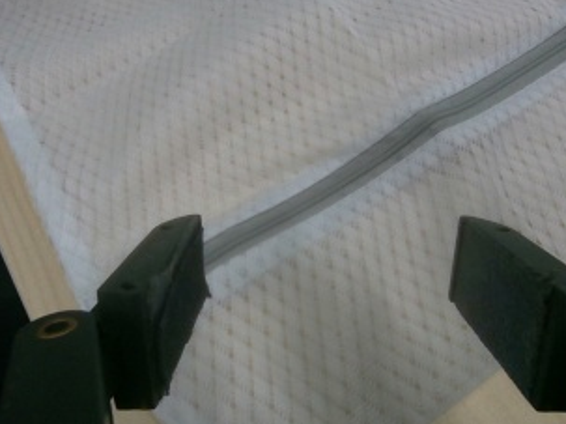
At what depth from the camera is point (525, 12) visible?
0.618ft

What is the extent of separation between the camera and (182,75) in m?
0.186

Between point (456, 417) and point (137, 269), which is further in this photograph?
point (456, 417)

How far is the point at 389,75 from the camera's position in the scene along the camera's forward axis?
17.7cm

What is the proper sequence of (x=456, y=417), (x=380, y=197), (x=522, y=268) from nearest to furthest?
(x=522, y=268), (x=456, y=417), (x=380, y=197)

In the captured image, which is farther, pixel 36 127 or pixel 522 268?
pixel 36 127

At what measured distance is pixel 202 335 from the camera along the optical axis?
13.8cm

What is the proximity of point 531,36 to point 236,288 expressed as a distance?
17.1 cm

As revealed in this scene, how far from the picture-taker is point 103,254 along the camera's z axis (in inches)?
6.02

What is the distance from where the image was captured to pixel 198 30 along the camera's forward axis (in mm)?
196

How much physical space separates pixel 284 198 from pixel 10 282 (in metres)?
0.140

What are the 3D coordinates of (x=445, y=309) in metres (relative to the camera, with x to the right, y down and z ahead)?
(0.055, 0.033, 0.137)

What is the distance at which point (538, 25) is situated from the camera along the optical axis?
0.181 meters

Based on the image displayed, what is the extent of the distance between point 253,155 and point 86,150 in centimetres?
7.2

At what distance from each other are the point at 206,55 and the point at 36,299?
125 mm

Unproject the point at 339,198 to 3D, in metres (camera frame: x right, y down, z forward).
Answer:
(0.022, -0.005, 0.156)

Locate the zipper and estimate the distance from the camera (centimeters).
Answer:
(382, 157), 16.1 centimeters

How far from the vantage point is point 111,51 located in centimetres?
19.6
